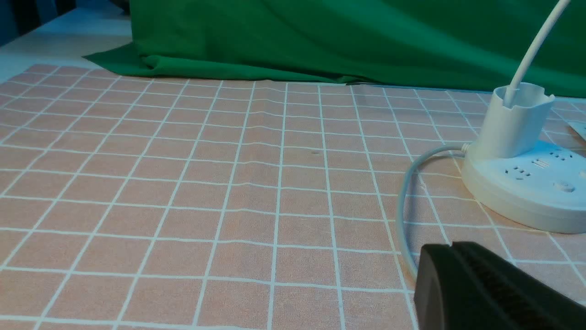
- How far does the camera sit from point (126, 107)?
a: 514 millimetres b: 243 millimetres c: 1089 millimetres d: 115 millimetres
- a
- please estimate depth for point (192, 293)
a: 285 millimetres b: 680 millimetres c: 184 millimetres d: 440 millimetres
- a
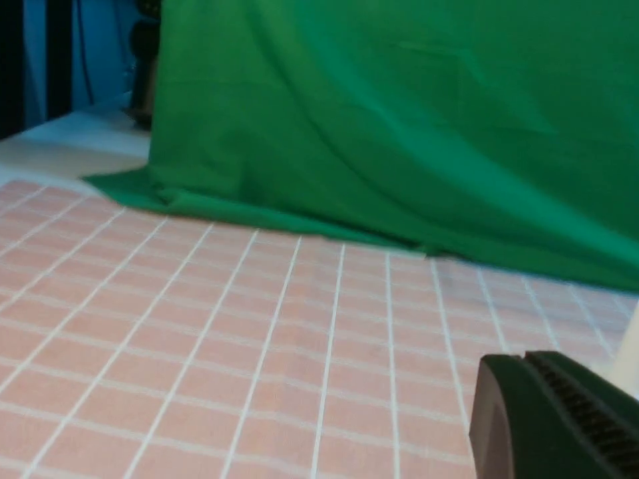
- How far does the camera sit from point (492, 143)?
a: 1971 millimetres b: 928 millimetres c: 1353 millimetres d: 637 millimetres
- d
- please estimate depth for point (118, 210)
a: 629 millimetres b: 382 millimetres
- a
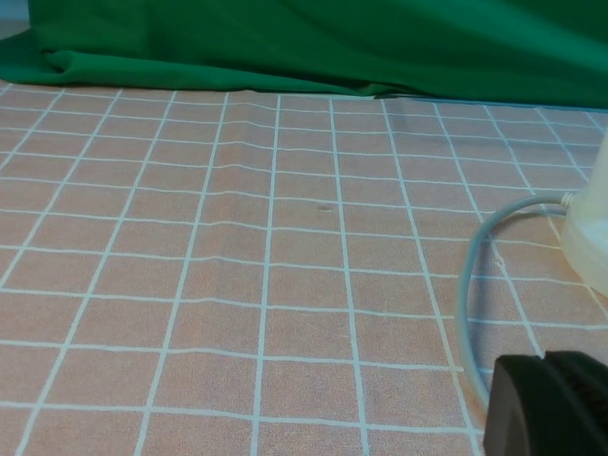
- How far does the camera sit from point (488, 27)?
a: 1319 millimetres b: 2852 millimetres c: 610 millimetres d: 282 millimetres
- c
- please estimate depth for point (341, 18)
a: 615 millimetres b: 1035 millimetres c: 217 millimetres d: 365 millimetres
- a
